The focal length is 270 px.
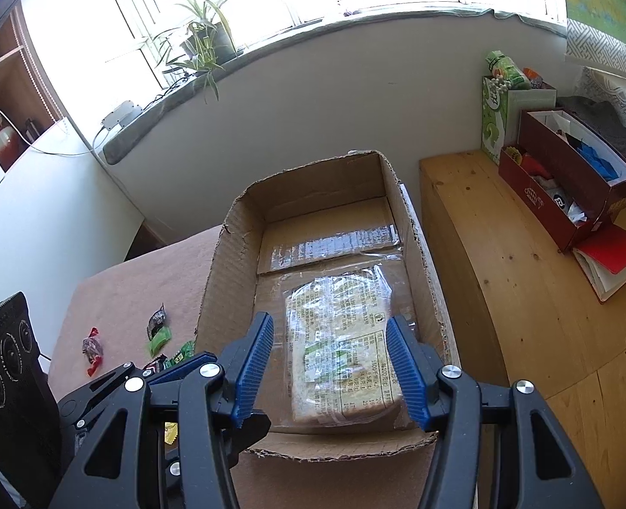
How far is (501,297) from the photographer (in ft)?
1.323

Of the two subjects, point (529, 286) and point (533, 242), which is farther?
point (533, 242)

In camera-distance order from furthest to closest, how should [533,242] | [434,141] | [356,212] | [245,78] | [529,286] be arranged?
1. [434,141]
2. [245,78]
3. [533,242]
4. [529,286]
5. [356,212]

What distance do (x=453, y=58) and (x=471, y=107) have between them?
16.1 centimetres

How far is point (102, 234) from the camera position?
655mm

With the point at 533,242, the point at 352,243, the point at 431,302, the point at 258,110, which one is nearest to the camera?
the point at 431,302

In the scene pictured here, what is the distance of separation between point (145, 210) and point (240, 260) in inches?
30.96

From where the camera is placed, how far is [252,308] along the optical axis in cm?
26.4

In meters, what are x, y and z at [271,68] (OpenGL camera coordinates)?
(-0.103, 0.436, -0.507)

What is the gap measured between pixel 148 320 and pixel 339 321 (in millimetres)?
297

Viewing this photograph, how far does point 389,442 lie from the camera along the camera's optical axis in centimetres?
12.0

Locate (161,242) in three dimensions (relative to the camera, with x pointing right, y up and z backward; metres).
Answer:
(-0.619, 0.049, -0.957)

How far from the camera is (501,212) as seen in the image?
1.665 feet

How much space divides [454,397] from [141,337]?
0.385 metres

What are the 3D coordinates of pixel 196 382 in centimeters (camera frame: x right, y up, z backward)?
(-3.7, -4.0, -7.1)

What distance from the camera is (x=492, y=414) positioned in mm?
56

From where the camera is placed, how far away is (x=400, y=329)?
9.9 cm

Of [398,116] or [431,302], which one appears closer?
[431,302]

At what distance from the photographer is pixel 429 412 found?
0.061 meters

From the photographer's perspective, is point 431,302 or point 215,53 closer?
point 431,302

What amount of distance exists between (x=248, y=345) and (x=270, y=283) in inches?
7.24

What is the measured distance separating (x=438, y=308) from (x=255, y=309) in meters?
0.182

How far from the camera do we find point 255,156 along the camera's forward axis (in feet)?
2.279
